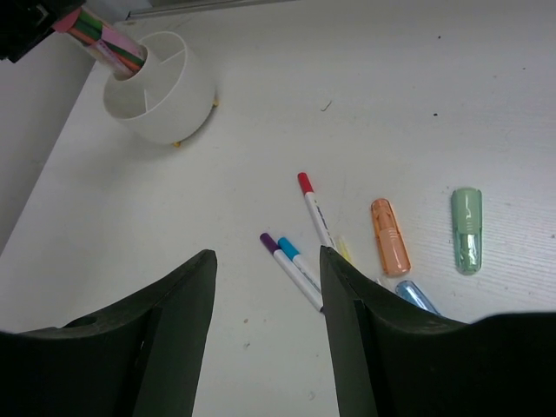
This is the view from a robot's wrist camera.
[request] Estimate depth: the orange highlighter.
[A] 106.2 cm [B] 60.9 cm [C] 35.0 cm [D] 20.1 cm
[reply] [C]
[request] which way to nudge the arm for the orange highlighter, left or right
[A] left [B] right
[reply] [B]
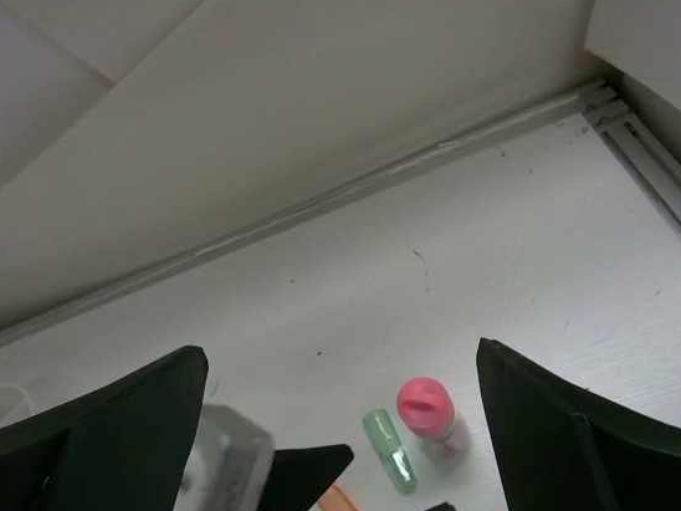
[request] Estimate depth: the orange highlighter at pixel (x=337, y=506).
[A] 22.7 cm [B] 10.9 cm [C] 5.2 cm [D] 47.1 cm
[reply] [D]
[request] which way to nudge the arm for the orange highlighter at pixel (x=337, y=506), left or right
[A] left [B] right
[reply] [A]
